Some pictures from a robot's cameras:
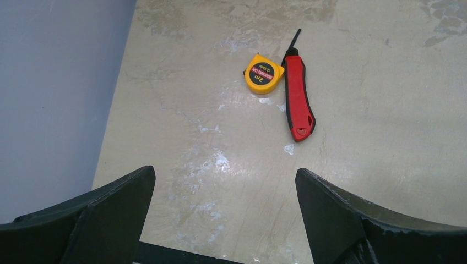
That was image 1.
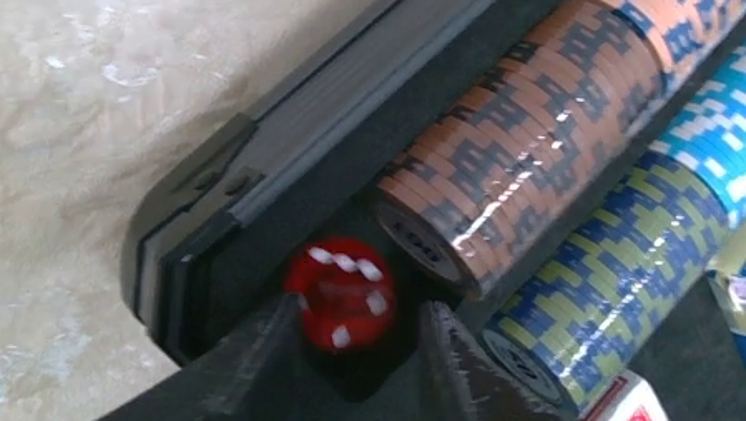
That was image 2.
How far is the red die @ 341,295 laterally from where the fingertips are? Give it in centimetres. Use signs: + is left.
0.3

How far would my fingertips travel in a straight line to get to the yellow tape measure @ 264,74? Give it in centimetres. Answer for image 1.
26.9

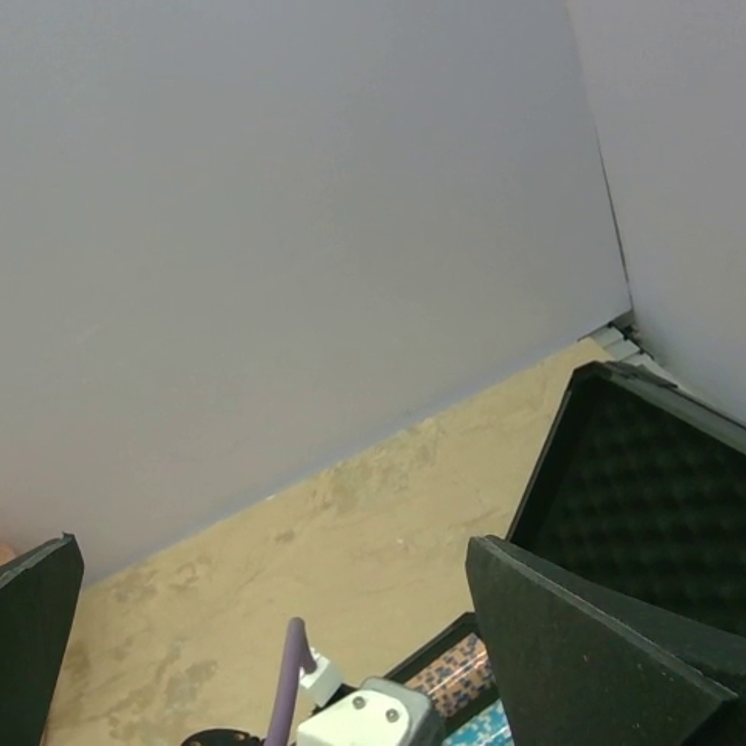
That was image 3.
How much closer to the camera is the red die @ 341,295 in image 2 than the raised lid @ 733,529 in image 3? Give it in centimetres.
22.8

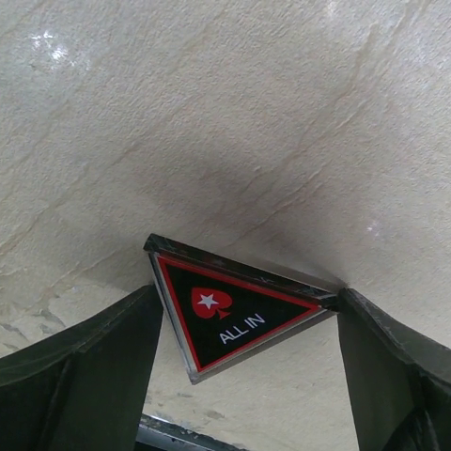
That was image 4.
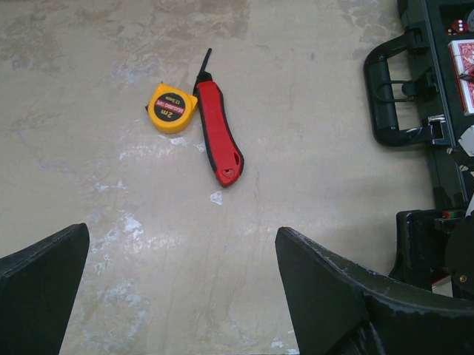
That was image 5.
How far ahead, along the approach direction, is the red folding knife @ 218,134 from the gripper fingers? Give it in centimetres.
22.4

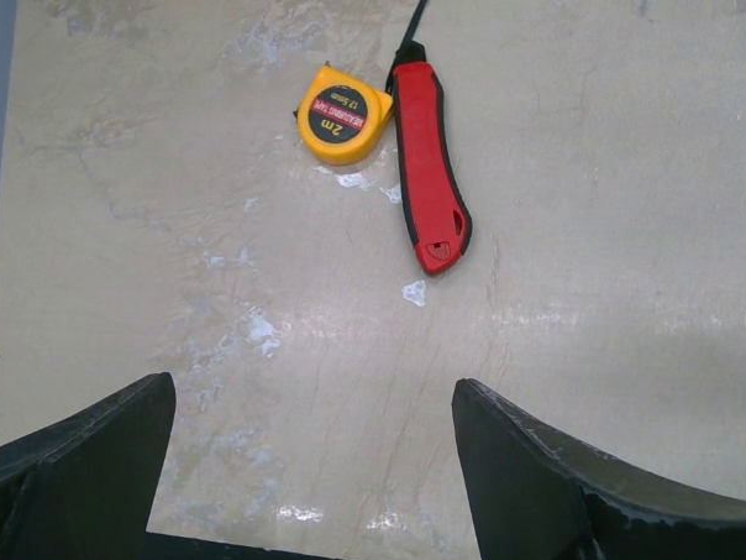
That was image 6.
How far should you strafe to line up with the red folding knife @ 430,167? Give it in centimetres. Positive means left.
-6.6

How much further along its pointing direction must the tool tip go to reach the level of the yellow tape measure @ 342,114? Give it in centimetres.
24.7

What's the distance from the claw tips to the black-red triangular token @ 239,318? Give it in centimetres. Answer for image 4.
1.0

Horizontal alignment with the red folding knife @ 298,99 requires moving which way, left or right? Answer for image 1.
right

